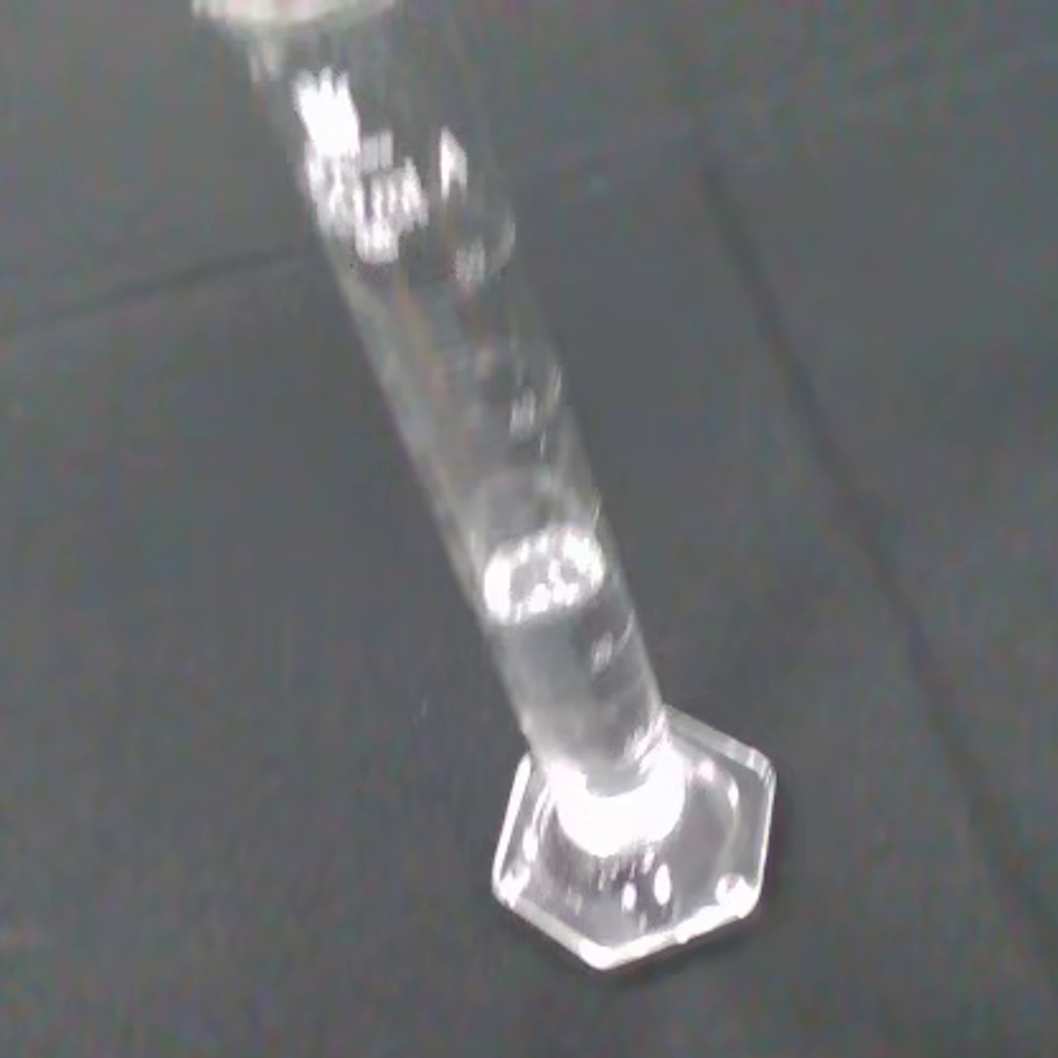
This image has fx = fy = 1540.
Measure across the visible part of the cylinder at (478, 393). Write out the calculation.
True span ≈ 2.6 cm
Opposite edges: (397, 426), (558, 362)
Span in the image = sqrt((558 - 397)^2 + (426 - 362)^2) = 173 px
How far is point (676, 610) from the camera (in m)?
0.370
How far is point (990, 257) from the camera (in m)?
0.431
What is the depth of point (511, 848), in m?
0.328
